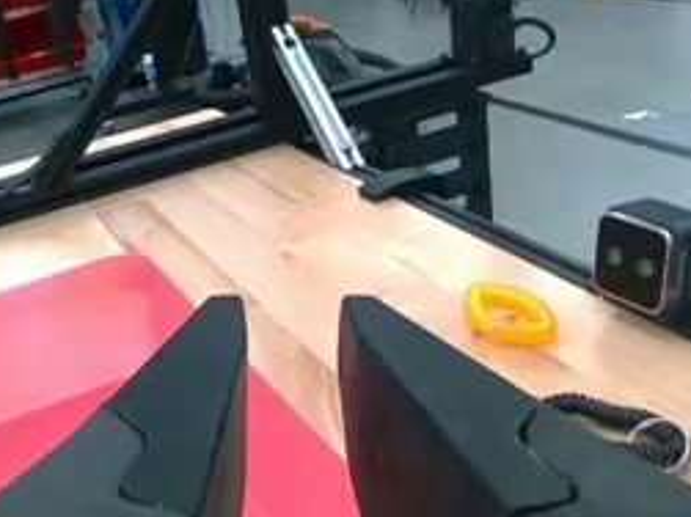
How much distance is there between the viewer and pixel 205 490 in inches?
2.53

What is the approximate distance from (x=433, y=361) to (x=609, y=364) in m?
0.380

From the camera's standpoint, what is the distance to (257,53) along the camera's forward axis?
81.0 centimetres

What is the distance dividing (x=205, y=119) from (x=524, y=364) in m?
0.520

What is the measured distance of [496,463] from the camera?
70 mm

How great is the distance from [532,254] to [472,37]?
0.407 metres

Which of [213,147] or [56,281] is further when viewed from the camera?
[213,147]

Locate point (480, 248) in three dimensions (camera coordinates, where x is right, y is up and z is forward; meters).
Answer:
(0.083, 0.007, 0.584)

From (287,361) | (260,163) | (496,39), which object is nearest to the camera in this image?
(287,361)

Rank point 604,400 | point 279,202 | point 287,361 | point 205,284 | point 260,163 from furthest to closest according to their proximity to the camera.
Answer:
1. point 260,163
2. point 279,202
3. point 205,284
4. point 287,361
5. point 604,400

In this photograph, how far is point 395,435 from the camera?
8.7 cm

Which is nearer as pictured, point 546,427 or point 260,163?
point 546,427

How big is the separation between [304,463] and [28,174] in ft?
1.796

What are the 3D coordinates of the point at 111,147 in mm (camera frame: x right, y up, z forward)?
(-222, 106, 821)

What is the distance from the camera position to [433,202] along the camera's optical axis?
66.9 centimetres

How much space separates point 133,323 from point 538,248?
254 mm

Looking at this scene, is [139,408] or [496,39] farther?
[496,39]

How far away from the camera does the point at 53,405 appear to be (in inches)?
18.31

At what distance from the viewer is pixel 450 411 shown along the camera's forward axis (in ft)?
0.256

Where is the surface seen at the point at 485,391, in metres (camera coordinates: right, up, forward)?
(0.012, -0.011, 0.082)

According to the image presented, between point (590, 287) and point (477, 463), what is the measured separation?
0.467 meters

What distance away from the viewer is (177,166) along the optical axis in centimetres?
81.1

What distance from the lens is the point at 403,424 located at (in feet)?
0.276
